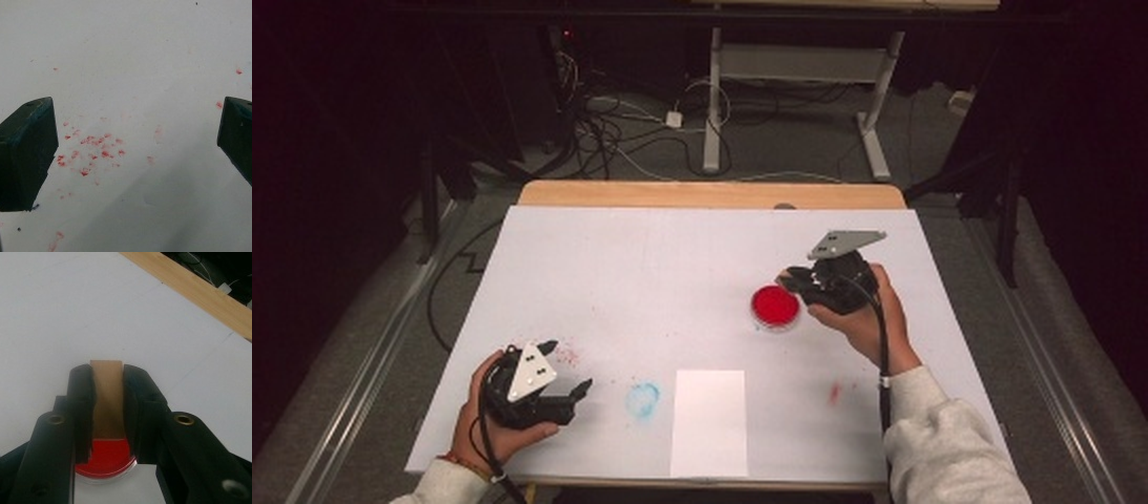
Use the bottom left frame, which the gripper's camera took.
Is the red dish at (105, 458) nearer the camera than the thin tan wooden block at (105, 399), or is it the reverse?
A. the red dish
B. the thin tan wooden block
B. the thin tan wooden block
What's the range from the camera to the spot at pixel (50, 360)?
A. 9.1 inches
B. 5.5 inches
A. 9.1 inches
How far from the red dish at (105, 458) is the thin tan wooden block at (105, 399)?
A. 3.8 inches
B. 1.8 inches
A. 3.8 inches
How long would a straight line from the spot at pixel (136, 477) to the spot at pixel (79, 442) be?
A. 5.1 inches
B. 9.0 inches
A. 5.1 inches
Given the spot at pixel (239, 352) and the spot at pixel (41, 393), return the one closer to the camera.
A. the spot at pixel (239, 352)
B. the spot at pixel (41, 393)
B. the spot at pixel (41, 393)
